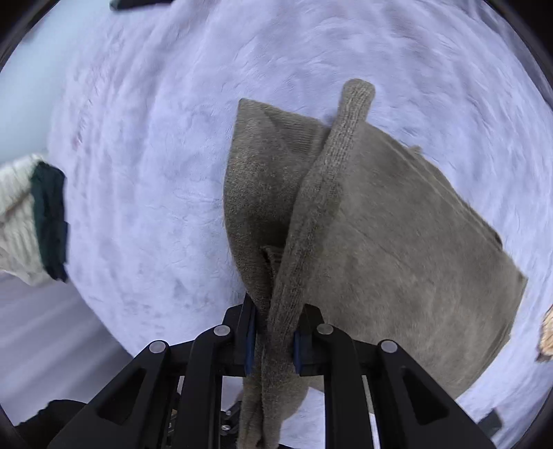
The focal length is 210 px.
Q: Which one is farther, camera-wise: the point at x=104, y=173 or the point at x=110, y=311?
A: point at x=110, y=311
Q: I want to know how far the point at x=187, y=278 is from the point at x=379, y=193. Give it in m. Leave out the unit.
A: 0.211
Q: If you stretched a string from the point at x=340, y=72 straight to the point at x=208, y=193, how long would it be? Give it in m. Leave out the unit.
A: 0.163
Q: Estimate depth: the point at x=379, y=193. Give it in m. Leave out the unit.
A: 0.147
Q: Looking at this photo, is the point at x=187, y=278 or the point at x=208, y=193 farther from where the picture was taken?
A: point at x=187, y=278
Q: Checking: how far is the point at x=167, y=169 from the point at x=110, y=311? Give it in m. Leave out the unit.
A: 0.308
